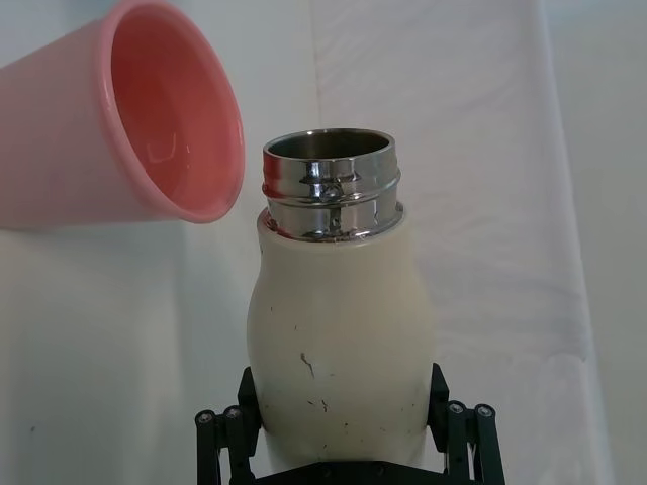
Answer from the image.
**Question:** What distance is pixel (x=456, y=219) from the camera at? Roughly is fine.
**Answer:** Roughly 0.49 m

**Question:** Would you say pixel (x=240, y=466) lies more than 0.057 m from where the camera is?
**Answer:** Yep

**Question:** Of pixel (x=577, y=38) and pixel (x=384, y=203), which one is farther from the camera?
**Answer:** Pixel (x=577, y=38)

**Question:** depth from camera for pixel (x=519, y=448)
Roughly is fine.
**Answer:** Roughly 0.45 m

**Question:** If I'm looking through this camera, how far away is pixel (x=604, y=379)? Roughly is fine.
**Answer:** Roughly 0.48 m

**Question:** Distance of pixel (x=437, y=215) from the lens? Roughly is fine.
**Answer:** Roughly 0.50 m

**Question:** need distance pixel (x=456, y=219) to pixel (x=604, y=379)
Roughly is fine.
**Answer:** Roughly 0.27 m

